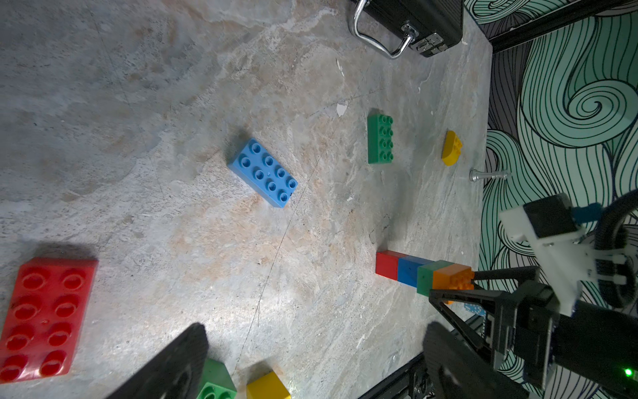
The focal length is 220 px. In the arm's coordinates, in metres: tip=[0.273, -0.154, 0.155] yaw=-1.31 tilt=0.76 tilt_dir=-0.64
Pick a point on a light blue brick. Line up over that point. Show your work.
Light blue brick: at (253, 165)
Where the gripper would land: (222, 257)
Error right in the image: about 0.023 m
Error up in the image: about 0.082 m
Image right, in the arm's axes = (cos(yaw), sin(yaw)) = (cos(-1.31), sin(-1.31)) = (0.258, -0.966)
Image up, in the arm's axes = (-sin(yaw), cos(yaw)) = (0.966, 0.258)
Move = error right * image right + error up * image up = 0.023 * (0.258, -0.966) + 0.082 * (0.966, 0.258) = (0.085, -0.001) m
Goal = tip + move = (0.273, -0.154) + (0.085, -0.001) = (0.358, -0.155) m
Length of the move = sqrt(0.085^2 + (-0.001)^2) = 0.085 m
Lined up to begin with (within 0.02 m)? 0.085 >= 0.02, so no
